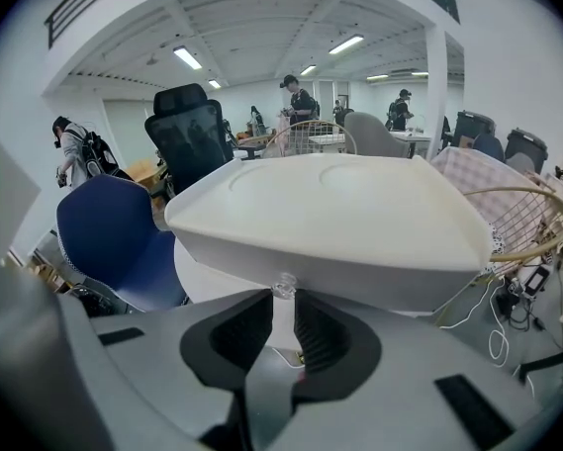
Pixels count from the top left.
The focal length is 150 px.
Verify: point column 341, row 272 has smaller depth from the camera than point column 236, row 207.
yes
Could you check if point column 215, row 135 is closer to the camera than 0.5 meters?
no
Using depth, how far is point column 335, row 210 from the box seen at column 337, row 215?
0.004 meters
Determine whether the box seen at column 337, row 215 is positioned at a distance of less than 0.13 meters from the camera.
yes
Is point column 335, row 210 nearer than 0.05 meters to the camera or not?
no
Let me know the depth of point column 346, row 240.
0.082 meters
